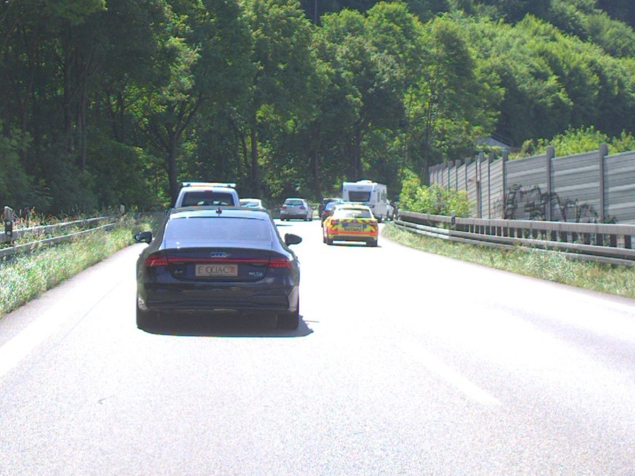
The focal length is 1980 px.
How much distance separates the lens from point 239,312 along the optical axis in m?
21.3

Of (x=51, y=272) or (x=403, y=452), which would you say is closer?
(x=403, y=452)

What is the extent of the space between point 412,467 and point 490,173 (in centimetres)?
6398

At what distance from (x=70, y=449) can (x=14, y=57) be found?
62205mm

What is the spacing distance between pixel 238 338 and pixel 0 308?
3230 millimetres

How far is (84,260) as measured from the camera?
116 feet

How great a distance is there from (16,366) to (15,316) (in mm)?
6545

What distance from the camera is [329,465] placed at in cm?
1156

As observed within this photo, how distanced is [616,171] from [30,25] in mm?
25306

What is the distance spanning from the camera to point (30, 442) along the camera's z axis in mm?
12370

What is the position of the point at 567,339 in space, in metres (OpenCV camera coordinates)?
(2.82, 1.15, 22.61)

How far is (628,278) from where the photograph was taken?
35128 millimetres

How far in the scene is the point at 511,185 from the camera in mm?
68643

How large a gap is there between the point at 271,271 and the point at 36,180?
162 feet

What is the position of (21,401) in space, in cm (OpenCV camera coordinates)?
(-222, 122, 1479)

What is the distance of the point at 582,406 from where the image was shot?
1516 cm

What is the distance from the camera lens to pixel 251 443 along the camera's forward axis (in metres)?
12.4

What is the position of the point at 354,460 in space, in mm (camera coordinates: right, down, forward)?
(217, 1311, 11772)

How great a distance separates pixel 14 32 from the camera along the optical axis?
238 ft
